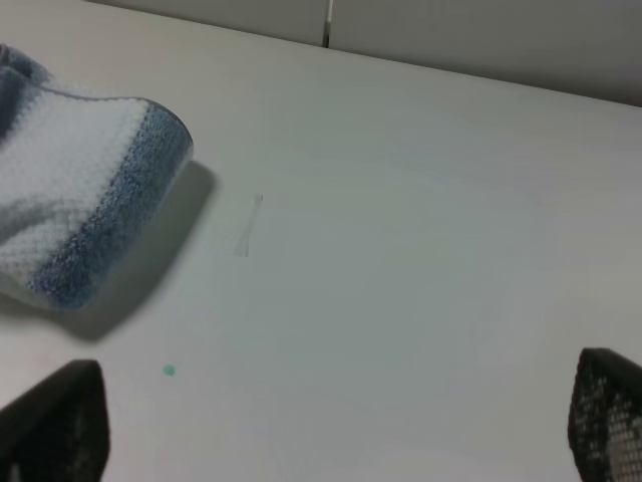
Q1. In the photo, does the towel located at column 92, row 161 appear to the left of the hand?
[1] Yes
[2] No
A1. 1

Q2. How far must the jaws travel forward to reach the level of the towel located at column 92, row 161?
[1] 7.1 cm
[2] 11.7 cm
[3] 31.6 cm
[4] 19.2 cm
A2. 3

